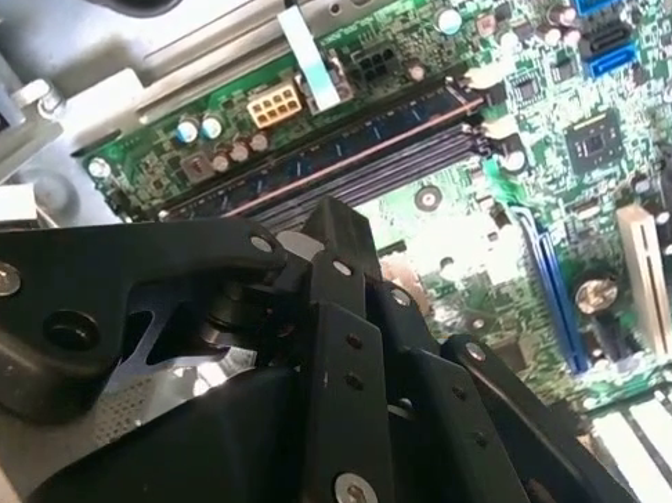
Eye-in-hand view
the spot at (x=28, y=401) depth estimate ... 6 centimeters
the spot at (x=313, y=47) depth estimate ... 19 centimeters
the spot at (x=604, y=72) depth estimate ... 21 centimeters
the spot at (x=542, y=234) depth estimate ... 24 centimeters
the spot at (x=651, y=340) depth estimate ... 27 centimeters
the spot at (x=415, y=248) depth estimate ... 25 centimeters
